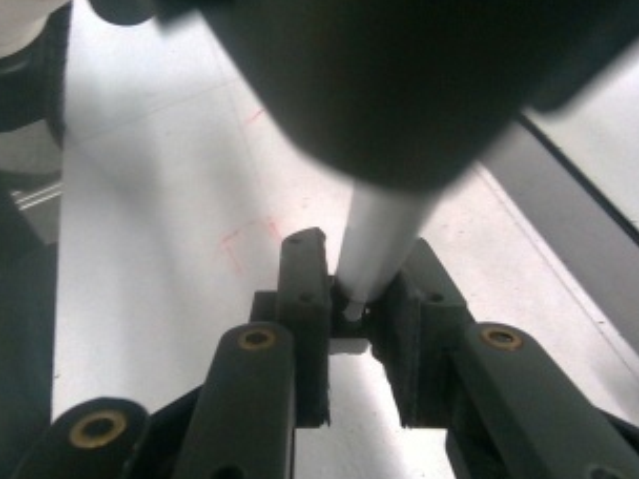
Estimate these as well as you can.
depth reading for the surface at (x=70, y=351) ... 195 mm.
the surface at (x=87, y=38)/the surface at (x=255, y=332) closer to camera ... The surface at (x=255, y=332).
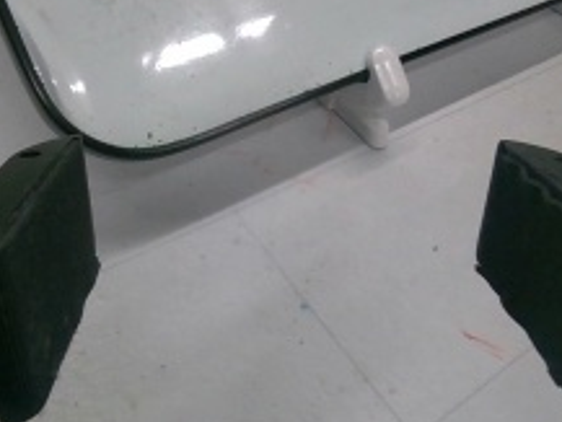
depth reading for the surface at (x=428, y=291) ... 187 mm.
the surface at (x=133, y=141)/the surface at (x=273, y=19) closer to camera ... The surface at (x=133, y=141).
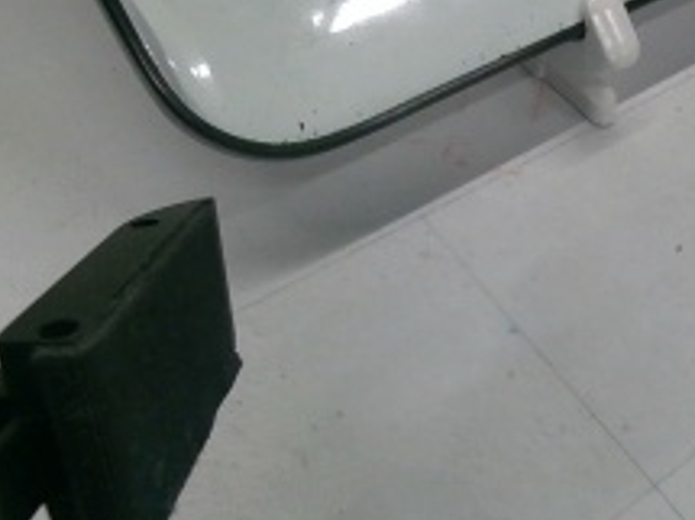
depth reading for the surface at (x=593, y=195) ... 194 mm.
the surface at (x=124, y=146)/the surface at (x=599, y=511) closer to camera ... The surface at (x=599, y=511).
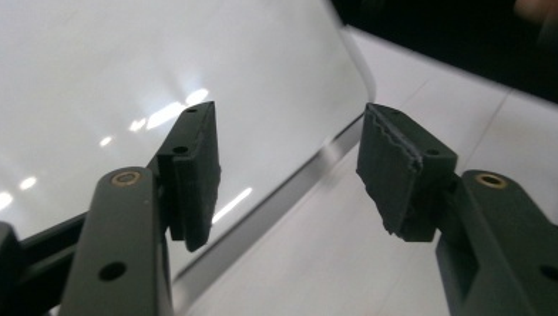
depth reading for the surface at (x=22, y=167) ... 149 mm.
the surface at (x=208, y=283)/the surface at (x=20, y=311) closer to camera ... The surface at (x=20, y=311).
